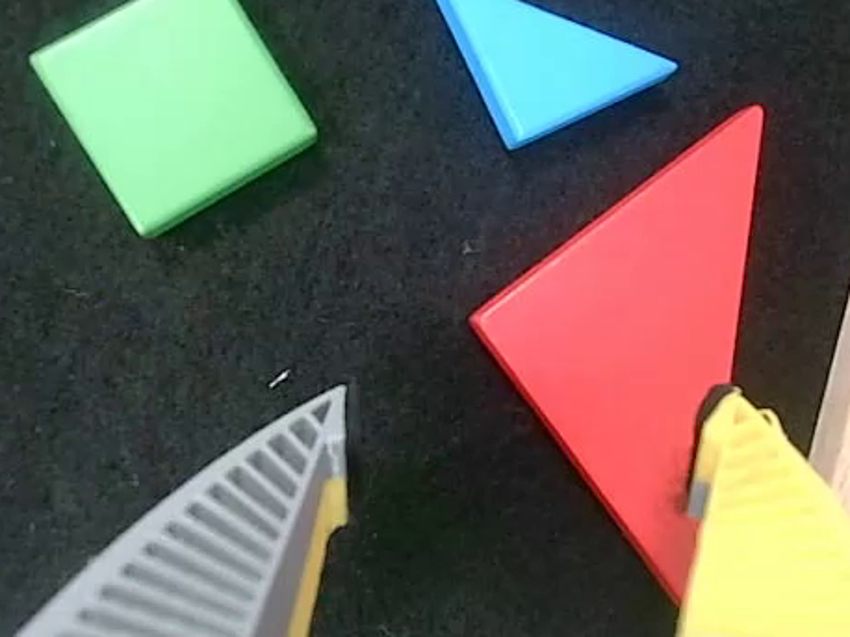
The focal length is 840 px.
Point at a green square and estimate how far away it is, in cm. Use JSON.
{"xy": [175, 99], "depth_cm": 14.3}
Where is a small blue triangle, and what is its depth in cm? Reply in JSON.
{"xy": [546, 71], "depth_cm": 15.2}
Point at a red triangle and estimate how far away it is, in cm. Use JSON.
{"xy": [613, 333], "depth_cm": 15.0}
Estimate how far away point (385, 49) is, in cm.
15.7
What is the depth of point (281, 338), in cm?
15.2
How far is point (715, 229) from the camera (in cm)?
15.3
